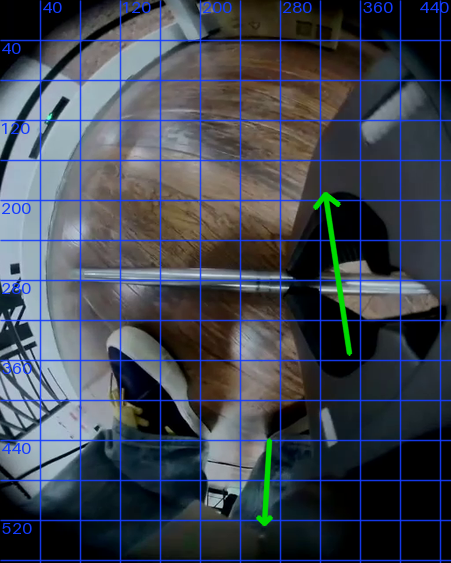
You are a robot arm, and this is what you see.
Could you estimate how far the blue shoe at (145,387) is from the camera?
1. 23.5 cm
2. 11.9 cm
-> 2. 11.9 cm
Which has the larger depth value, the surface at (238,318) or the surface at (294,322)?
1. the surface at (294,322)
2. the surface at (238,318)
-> 2. the surface at (238,318)
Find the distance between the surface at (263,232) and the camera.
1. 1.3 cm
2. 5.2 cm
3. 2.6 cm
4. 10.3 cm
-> 4. 10.3 cm
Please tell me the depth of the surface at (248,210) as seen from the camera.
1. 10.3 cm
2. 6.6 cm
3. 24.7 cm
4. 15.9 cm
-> 1. 10.3 cm
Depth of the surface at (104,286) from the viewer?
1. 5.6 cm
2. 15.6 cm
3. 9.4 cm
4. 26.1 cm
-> 2. 15.6 cm
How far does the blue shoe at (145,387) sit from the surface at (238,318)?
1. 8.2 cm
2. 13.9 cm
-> 2. 13.9 cm
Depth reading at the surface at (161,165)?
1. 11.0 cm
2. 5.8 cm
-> 1. 11.0 cm
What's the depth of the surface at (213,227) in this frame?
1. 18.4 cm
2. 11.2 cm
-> 2. 11.2 cm
